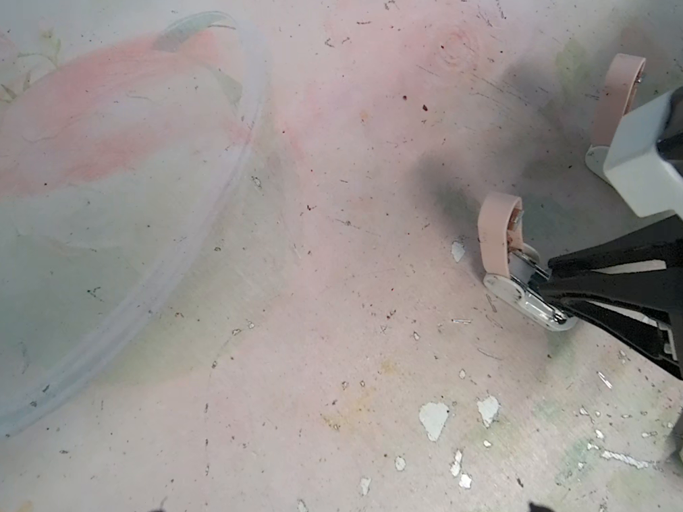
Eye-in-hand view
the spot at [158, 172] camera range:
0.284 m.
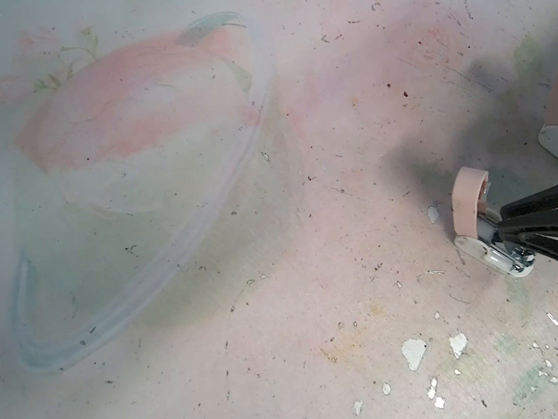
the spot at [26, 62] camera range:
0.299 m.
